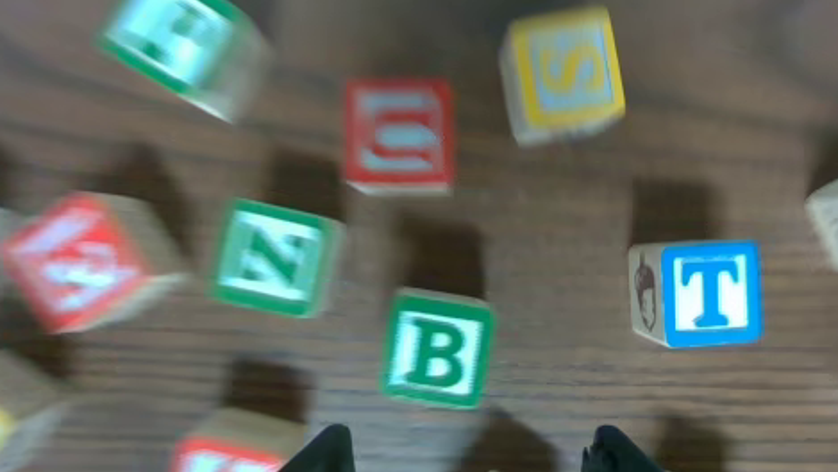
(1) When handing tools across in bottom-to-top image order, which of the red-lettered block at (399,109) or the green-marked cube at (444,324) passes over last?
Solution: the red-lettered block
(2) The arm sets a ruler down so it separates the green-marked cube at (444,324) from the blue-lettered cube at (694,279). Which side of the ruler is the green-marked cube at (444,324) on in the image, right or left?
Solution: left
